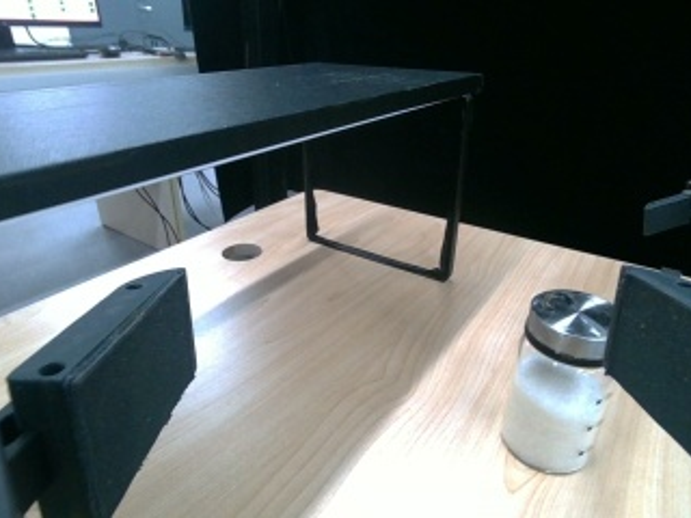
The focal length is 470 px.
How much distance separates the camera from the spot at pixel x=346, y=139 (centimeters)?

around 142.4 centimeters

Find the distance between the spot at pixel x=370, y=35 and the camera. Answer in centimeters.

around 123.5 centimeters

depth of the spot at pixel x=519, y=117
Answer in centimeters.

around 103.9 centimeters

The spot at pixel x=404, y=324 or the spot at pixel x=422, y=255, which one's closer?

the spot at pixel x=404, y=324

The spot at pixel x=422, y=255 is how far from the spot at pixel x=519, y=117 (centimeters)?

around 58.2 centimeters

